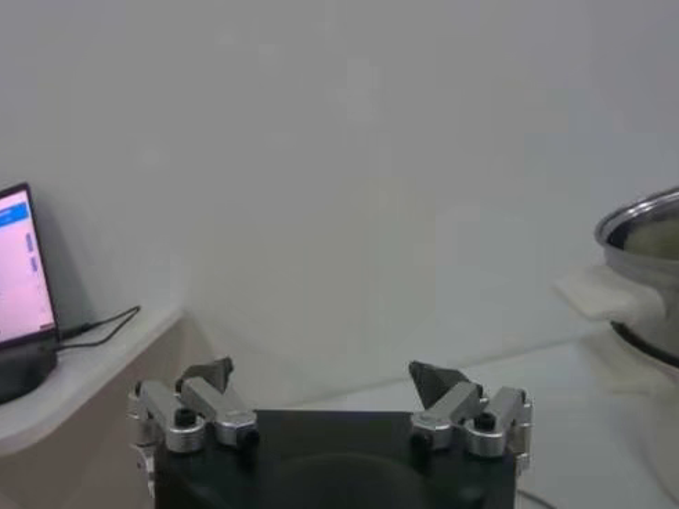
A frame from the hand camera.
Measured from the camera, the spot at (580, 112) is 60.6 centimeters away.
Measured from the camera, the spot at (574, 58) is 59.3 centimeters away.
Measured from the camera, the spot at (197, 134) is 65.1 centimeters away.
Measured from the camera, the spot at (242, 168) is 65.6 centimeters away.
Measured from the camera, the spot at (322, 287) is 68.1 centimeters away.
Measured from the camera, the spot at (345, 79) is 61.9 centimeters away.
